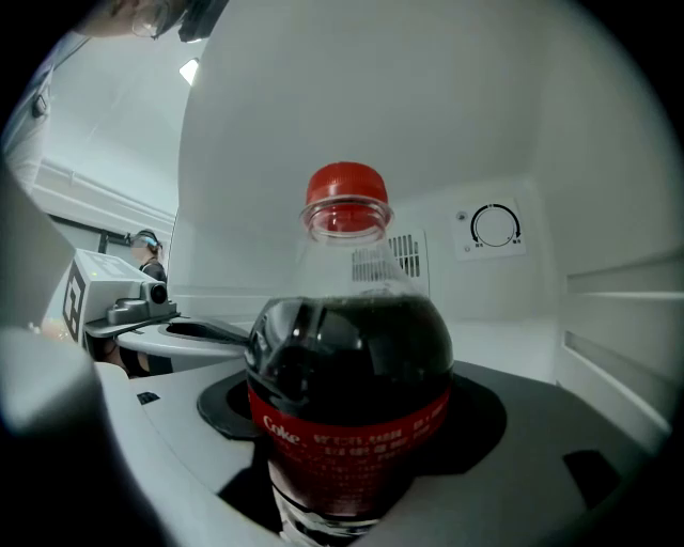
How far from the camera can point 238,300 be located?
0.222 m

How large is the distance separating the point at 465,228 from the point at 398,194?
0.251ft

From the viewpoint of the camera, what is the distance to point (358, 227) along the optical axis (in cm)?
9.9

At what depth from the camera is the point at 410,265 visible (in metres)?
0.157

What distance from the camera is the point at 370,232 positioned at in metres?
0.100

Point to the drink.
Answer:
(347, 374)

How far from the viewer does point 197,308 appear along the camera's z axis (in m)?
0.176

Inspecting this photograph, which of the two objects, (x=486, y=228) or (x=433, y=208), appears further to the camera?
(x=433, y=208)

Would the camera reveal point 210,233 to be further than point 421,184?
Yes

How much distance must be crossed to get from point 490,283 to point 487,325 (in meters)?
0.036

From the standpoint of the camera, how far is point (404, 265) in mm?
162

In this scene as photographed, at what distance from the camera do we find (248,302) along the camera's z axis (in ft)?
0.765

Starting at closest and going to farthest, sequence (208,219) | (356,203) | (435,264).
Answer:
(356,203) < (435,264) < (208,219)

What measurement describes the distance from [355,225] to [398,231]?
8.6cm

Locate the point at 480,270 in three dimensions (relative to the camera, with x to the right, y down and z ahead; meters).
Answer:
(0.119, -0.002, 0.115)

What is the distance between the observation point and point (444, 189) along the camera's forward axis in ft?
0.434

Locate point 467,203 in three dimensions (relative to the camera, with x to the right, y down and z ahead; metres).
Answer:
(0.115, -0.064, 0.120)

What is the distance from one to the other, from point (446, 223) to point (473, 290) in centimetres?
6.6
